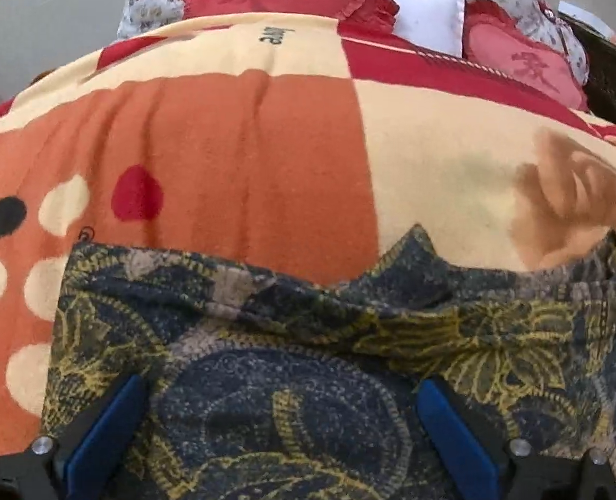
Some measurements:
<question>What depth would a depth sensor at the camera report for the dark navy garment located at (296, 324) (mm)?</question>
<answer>Around 99 millimetres.</answer>
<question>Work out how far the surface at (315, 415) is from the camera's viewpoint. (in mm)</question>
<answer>Around 87 millimetres.</answer>
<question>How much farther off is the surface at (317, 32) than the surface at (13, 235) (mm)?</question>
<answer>Around 142 millimetres.</answer>
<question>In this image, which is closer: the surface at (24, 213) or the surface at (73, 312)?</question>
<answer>The surface at (73, 312).</answer>
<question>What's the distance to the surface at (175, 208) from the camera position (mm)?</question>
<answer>Around 126 millimetres.</answer>
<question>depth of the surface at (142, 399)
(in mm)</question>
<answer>Around 84 millimetres.</answer>
